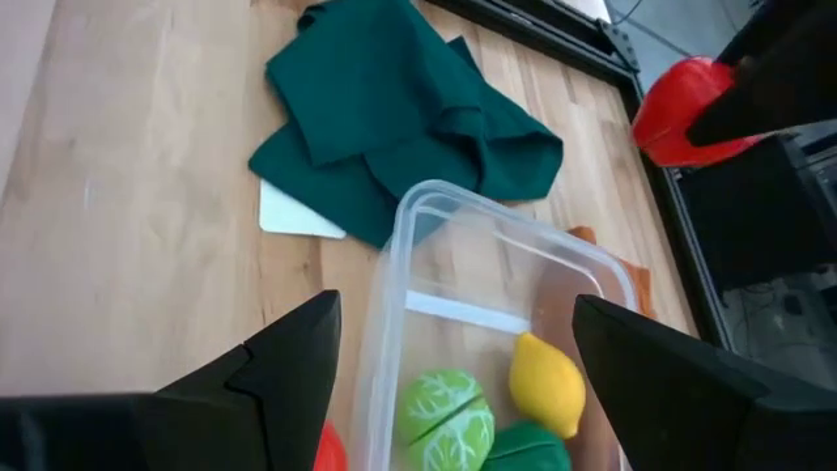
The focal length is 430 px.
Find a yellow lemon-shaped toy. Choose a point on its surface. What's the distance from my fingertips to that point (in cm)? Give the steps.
Where the fingertips would meet: at (457, 312), depth: about 10.9 cm
Yellow lemon-shaped toy: at (544, 377), depth: about 24.7 cm
Forward = object depth - fingertip depth = 24.7 - 10.9 = 13.8 cm
Right of the fingertips: about 6.4 cm
Down from the fingertips: about 6.1 cm
Total distance = sqrt(forward^2 + right^2 + down^2) = sqrt(13.8^2 + 6.4^2 + 6.1^2) = 16.4 cm
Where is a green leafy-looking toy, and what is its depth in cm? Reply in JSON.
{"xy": [442, 416], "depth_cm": 19.9}
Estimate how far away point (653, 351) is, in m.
0.080
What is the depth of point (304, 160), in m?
0.252
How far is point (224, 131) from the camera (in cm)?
23.8
